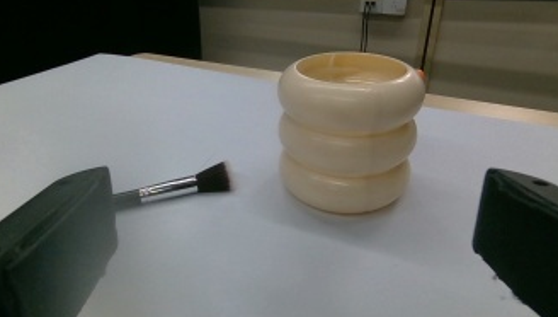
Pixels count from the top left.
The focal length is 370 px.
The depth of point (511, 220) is 7.4cm.
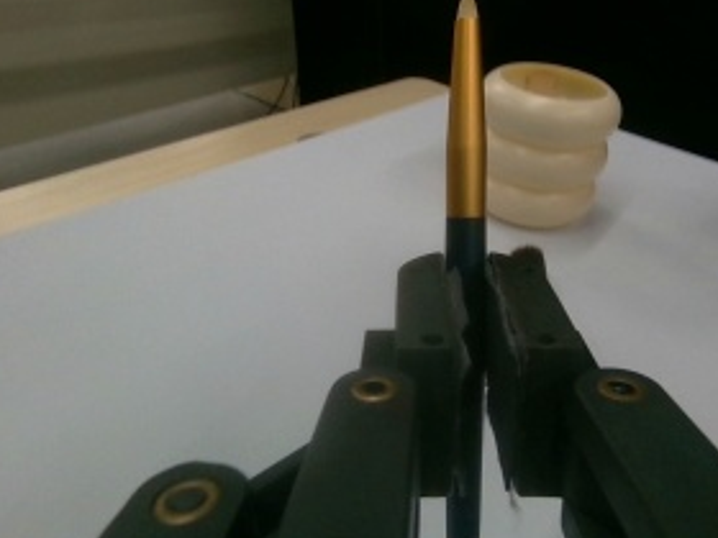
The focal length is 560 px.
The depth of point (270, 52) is 179.4cm.
